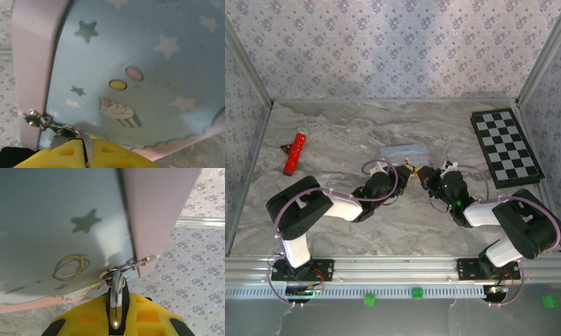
In the camera on the hand, the thin silver key at <85, 145> is how much up or down from the gripper center line? I need it in centimetres.
0.8 centimetres up
what is distance of the thin silver key at <85, 145> to the camera
[A] 16.5 centimetres
[B] 4.6 centimetres
[C] 8.7 centimetres
C
